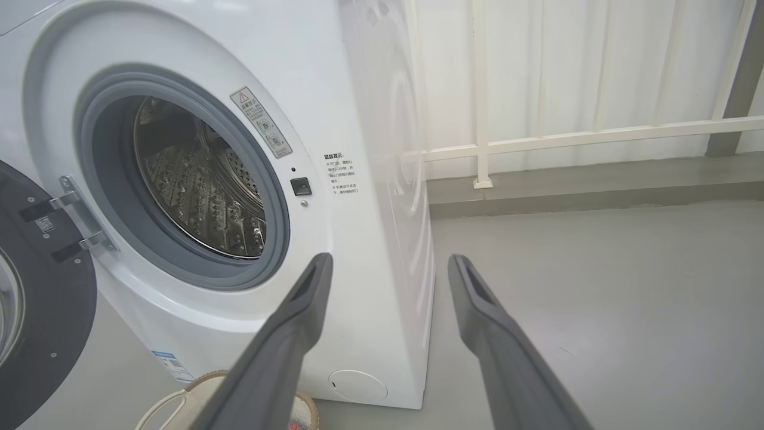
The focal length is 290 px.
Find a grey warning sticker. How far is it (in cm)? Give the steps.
Position in the image: (242, 97)
Edges: (238, 91), (286, 154)
Apparent size = √((286 − 238)² + (154 − 91)²) = 79 px
True size ≈ 8.2 cm
Depth = focal length × true size / apparent size = 290 × 8.2 / 79 = 30.1 cm
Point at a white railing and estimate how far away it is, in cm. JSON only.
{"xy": [484, 147], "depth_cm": 105.2}
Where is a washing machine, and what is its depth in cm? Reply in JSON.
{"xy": [157, 162], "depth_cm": 54.5}
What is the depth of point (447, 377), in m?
0.581
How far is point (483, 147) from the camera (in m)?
1.052
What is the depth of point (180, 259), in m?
0.493
